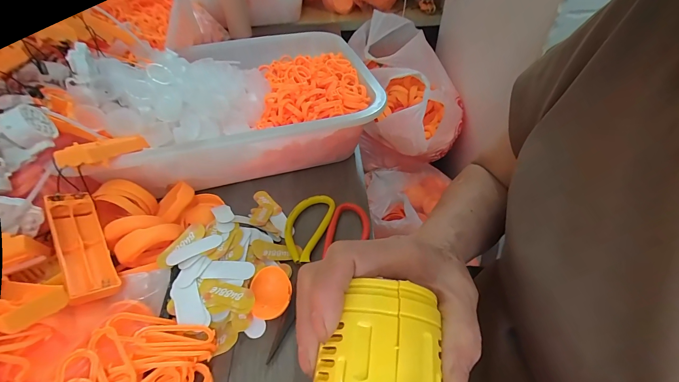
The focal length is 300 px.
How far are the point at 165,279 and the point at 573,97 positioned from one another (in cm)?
35.5

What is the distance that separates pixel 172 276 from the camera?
278mm

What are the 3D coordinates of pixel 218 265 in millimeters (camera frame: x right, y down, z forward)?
(-113, 69, 279)

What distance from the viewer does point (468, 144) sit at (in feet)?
2.296

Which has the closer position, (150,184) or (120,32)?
(150,184)

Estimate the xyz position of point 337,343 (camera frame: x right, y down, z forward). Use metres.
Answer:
(-0.001, 0.068, 0.133)

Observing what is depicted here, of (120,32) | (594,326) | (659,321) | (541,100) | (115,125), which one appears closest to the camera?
(659,321)

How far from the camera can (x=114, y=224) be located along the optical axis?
0.281 m

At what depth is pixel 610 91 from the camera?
0.173 meters

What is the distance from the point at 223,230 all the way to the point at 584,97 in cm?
31.2

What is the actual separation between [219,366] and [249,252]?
0.098m

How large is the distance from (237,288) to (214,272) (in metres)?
0.029

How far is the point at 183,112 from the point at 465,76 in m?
0.578

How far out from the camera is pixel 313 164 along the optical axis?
39.8 cm

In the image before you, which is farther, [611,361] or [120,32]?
[120,32]

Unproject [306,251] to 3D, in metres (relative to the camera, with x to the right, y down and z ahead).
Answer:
(-0.033, 0.062, 0.307)

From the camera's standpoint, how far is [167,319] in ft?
0.815

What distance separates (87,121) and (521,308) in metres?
0.446

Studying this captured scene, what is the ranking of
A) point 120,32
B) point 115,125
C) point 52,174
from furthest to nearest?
point 120,32, point 115,125, point 52,174

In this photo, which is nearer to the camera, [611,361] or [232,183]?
[611,361]

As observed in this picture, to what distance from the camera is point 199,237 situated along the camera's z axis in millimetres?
296

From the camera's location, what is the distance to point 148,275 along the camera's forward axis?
0.274 metres

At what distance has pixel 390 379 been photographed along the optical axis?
0.118 meters
